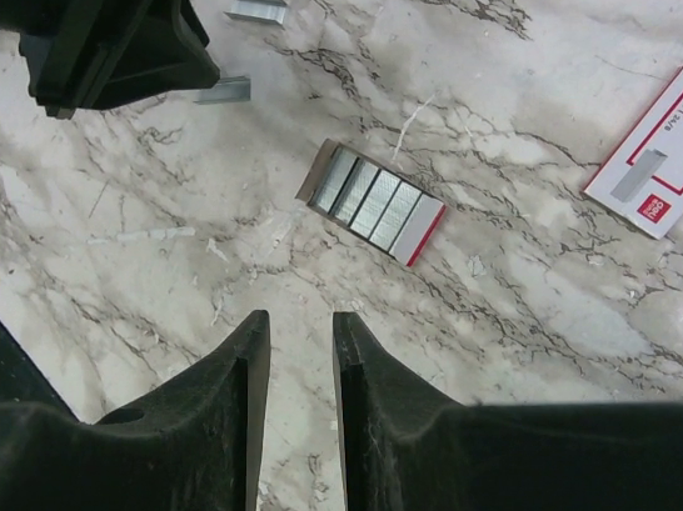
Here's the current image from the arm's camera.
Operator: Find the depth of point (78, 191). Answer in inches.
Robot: about 13.4 in
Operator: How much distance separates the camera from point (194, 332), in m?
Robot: about 0.316 m
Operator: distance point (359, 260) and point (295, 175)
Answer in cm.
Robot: about 6.2 cm
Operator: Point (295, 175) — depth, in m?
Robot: about 0.287 m
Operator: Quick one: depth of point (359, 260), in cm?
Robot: about 27.8 cm
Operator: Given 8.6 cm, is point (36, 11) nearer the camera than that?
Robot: no
